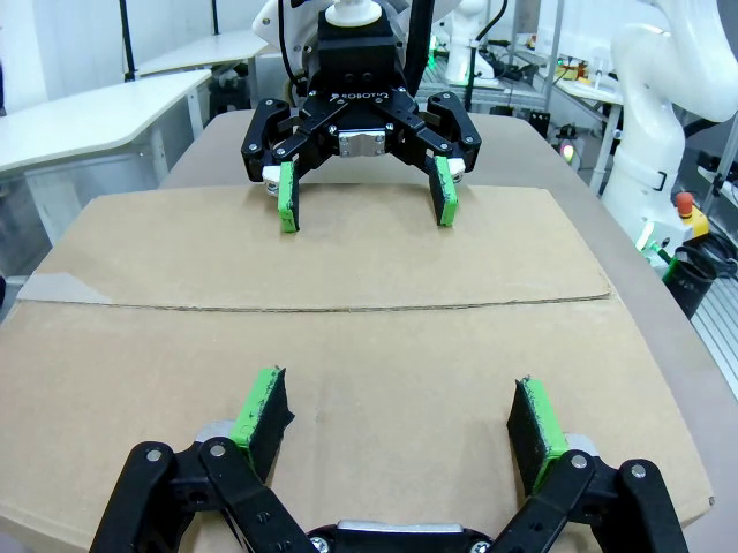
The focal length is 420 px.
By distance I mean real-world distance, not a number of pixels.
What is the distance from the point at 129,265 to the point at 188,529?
0.149 m

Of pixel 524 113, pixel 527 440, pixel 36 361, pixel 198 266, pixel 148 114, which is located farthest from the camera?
pixel 524 113

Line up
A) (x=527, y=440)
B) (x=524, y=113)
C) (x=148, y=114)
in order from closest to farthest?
(x=527, y=440) → (x=148, y=114) → (x=524, y=113)

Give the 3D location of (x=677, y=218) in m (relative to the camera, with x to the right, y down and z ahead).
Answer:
(0.535, -0.112, 0.582)

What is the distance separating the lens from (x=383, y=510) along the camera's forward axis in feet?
0.369

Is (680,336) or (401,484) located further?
(680,336)

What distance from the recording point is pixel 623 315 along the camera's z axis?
177 millimetres

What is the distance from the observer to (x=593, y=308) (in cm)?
18.1

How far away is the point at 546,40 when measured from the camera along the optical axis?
1.402 meters

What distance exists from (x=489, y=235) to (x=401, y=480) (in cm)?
15.0

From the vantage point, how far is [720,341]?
1.583 ft

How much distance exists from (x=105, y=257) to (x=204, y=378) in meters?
0.116

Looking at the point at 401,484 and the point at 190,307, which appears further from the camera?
the point at 190,307

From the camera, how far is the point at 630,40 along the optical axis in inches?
18.52

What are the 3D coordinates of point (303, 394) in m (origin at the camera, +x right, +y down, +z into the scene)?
(-0.023, 0.040, 0.146)

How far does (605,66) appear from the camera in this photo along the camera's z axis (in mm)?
1370

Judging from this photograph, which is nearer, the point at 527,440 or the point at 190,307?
the point at 527,440

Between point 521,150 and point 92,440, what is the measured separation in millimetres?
642

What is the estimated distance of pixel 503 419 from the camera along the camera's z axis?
0.137 m

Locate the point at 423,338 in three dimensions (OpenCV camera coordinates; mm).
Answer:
(22, 23, 168)

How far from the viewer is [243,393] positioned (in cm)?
14.5

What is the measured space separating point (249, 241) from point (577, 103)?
1.587 metres

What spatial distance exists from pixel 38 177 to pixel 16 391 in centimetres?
104.7
